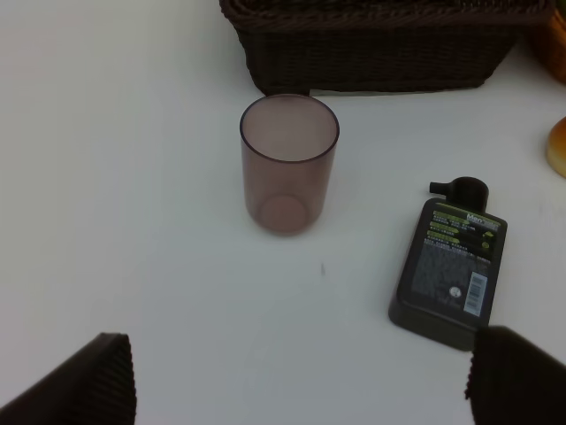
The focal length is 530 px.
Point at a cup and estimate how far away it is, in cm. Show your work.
Pixel: (289, 132)
Edge pixels: (289, 95), (289, 233)
Span in the image = 233 − 95 = 138 px
True span ≈ 10.8 cm
Distance = focal length × true span ÷ span in the image = 530 × 10.8 ÷ 138 = 41.5 cm
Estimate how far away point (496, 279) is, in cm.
38.3
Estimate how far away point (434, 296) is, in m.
0.373
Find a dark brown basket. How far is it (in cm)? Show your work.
Pixel: (303, 44)
Edge pixels: (244, 47), (510, 47)
Span in the image = 510 − 244 = 266 px
True span ≈ 24.2 cm
Distance = focal length × true span ÷ span in the image = 530 × 24.2 ÷ 266 = 48.2 cm
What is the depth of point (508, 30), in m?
0.475
